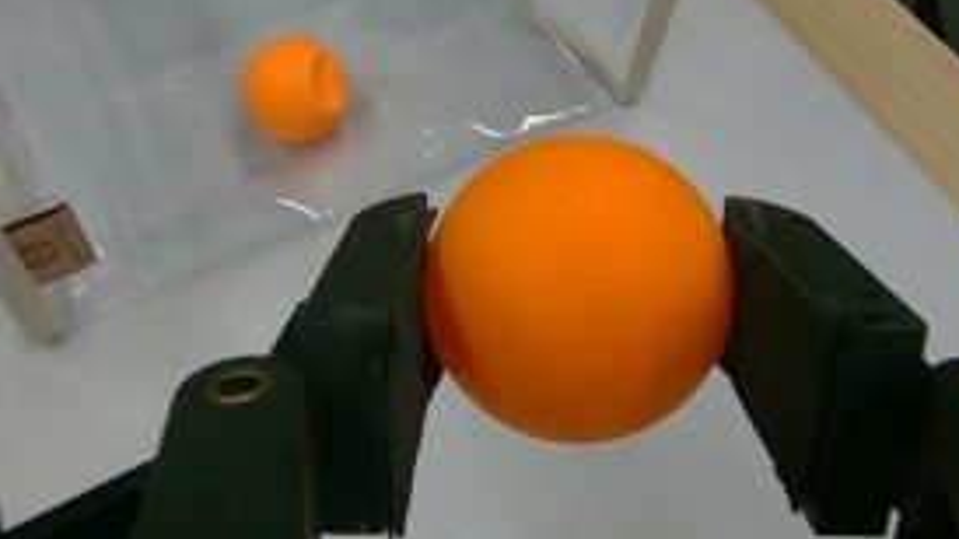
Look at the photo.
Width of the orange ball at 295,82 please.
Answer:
about 3.8 centimeters
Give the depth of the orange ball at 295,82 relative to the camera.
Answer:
about 27.9 centimeters
